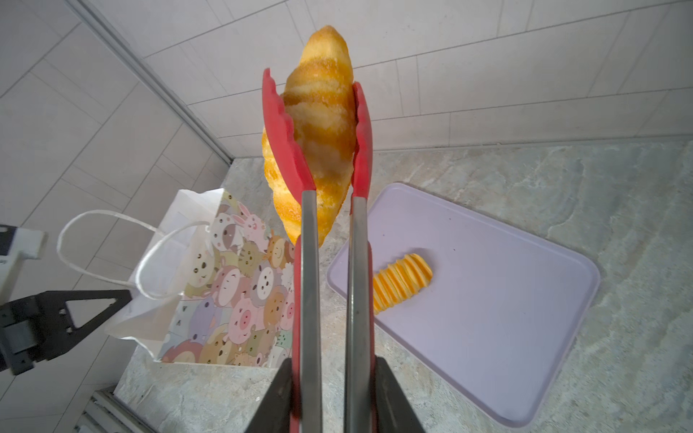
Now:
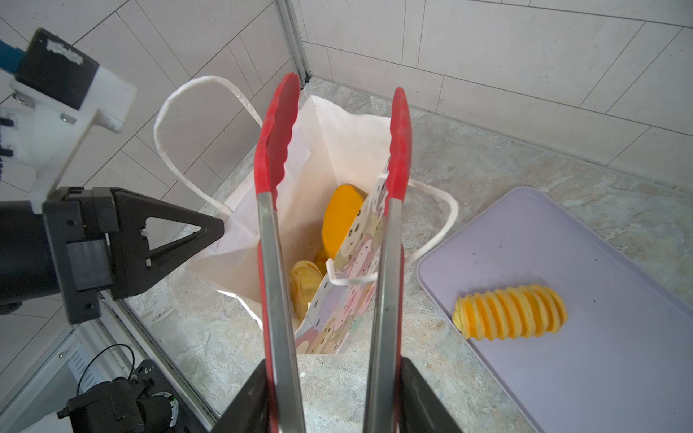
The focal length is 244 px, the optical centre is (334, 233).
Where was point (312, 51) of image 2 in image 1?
[226, 141]
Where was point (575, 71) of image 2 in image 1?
[384, 98]
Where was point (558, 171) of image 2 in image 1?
[414, 163]
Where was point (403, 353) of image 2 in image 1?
[328, 348]
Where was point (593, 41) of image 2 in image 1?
[379, 79]
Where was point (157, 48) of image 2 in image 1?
[98, 189]
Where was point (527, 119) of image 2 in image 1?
[382, 135]
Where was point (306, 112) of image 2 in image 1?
[180, 201]
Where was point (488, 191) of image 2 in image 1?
[369, 197]
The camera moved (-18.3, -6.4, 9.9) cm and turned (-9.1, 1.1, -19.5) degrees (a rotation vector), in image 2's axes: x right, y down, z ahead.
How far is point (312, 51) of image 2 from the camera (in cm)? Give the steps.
Match in image 1: (226, 141)
Lens distortion: small, but non-square pixels can throw off triangulation
Depth ≈ 65.9 cm
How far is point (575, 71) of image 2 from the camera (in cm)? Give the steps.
Match in image 1: (384, 98)
Lens distortion: small, but non-square pixels can throw off triangulation
Depth ≈ 38.7 cm
